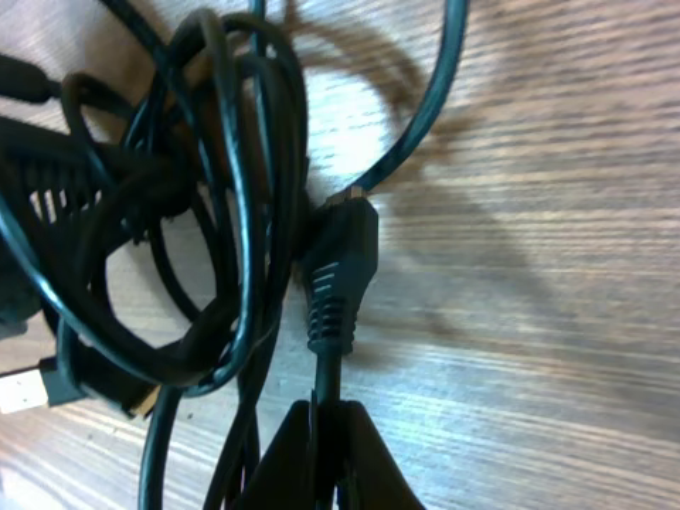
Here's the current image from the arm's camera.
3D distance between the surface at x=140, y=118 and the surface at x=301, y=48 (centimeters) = 7
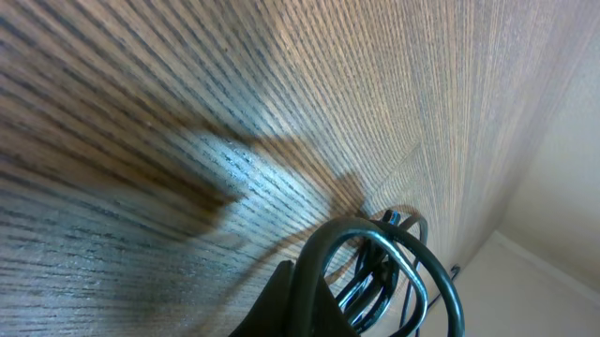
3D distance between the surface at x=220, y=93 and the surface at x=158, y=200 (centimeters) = 3
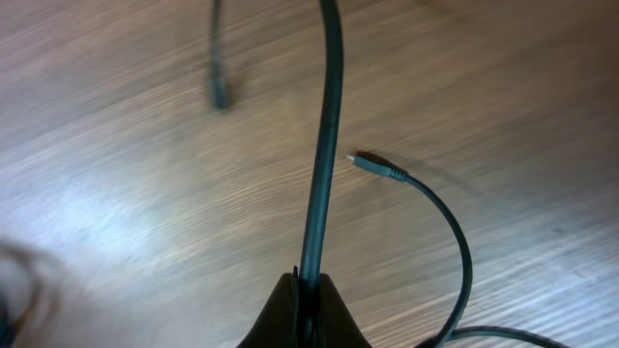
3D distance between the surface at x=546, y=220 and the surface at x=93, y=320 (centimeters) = 42
